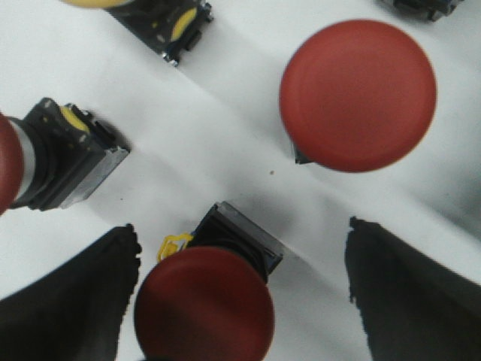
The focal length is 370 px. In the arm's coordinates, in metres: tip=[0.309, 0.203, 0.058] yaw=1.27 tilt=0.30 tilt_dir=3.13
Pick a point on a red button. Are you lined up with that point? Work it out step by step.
Red button: pixel (205, 304)
Going straight down, the gripper lands at: (240, 270)
Offset right in the picture ≈ -0.008 m
Offset up in the picture ≈ -0.004 m
Picture right, in the arm's axes = (cos(yaw), sin(yaw)) = (cos(1.27), sin(1.27)) = (0.296, 0.955)
Picture up, in the arm's axes = (-sin(yaw), cos(yaw)) = (-0.955, 0.296)
Move = offset right × picture right + offset up × picture up = -0.008 × (0.296, 0.955) + (-0.004) × (-0.955, 0.296) = (0.001, -0.009) m
New position = tip + move = (0.309, 0.203) + (0.001, -0.009) = (0.310, 0.194) m
Length of the move = √(0.001² + (-0.009)²) = 0.009 m
Lined up (within 0.02 m)? 0.009 < 0.02, so yes
